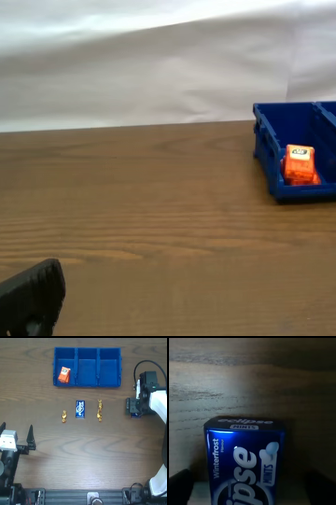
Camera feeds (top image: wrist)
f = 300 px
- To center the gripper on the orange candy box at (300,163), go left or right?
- For the orange candy box at (300,163), it's right.
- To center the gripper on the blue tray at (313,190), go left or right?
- For the blue tray at (313,190), it's right.
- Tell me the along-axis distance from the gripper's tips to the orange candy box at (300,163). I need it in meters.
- I'd say 0.287 meters.
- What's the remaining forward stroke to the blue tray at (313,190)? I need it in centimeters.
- About 25.7 centimeters along the axis.
